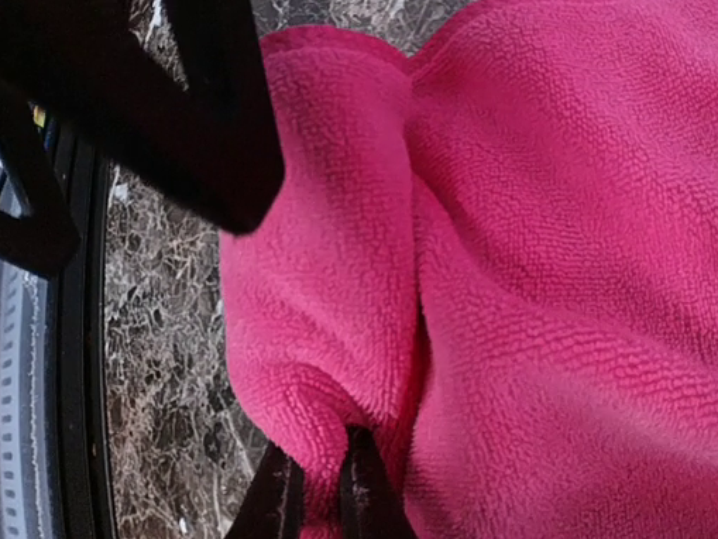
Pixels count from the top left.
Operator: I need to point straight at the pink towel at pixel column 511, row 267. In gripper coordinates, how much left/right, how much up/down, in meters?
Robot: It's 0.036 meters to the right and 0.039 meters up in the gripper's frame.
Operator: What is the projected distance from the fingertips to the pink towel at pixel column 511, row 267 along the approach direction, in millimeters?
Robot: Still 11 millimeters.
